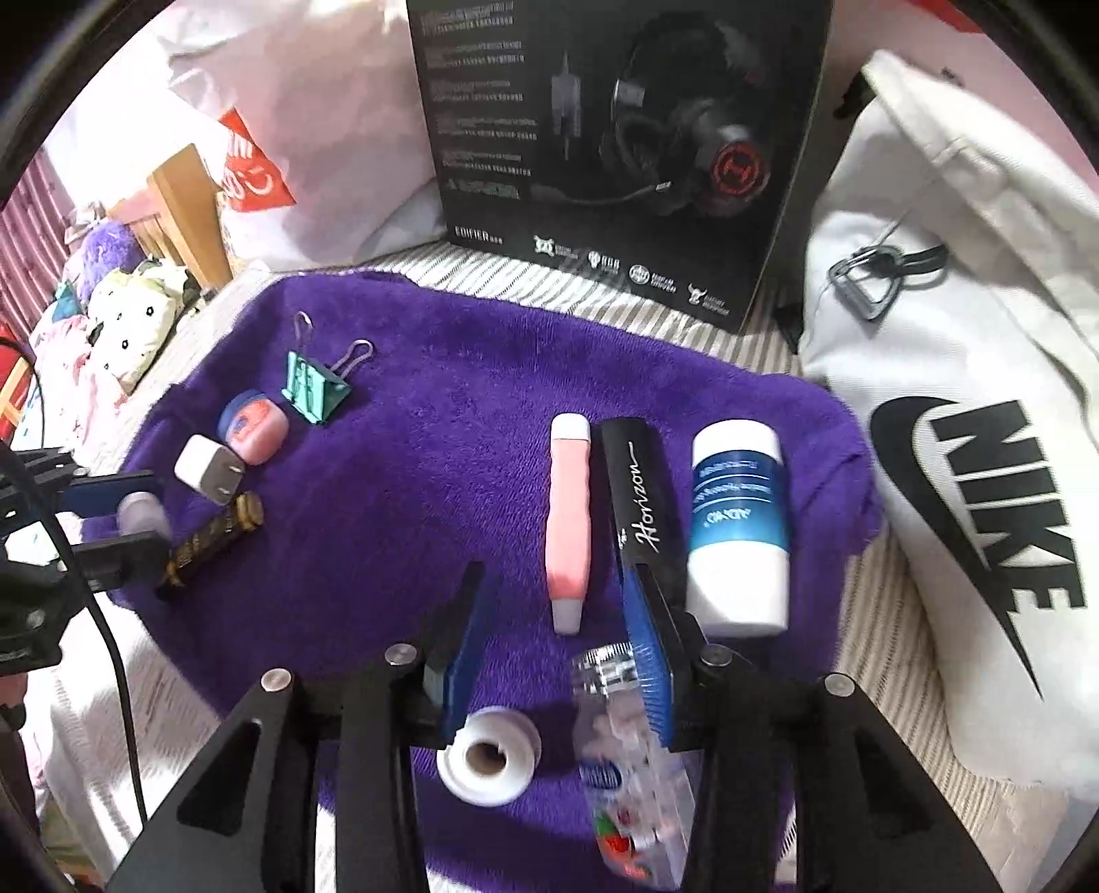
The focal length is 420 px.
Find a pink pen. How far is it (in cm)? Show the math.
Pixel: (570, 432)
Endpoints: (547, 524), (590, 524)
Size in the image = 590 - 547 = 43 px
Real size ≈ 1.6 cm
Depth = focal length × real size / size in the image = 420 × 1.6 / 43 = 15.6 cm
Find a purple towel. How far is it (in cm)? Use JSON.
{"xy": [425, 475], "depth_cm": 17.6}
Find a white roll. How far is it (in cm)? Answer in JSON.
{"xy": [490, 764], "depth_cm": 9.9}
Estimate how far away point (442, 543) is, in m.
0.16
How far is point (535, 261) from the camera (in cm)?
25.0
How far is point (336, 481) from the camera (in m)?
0.18
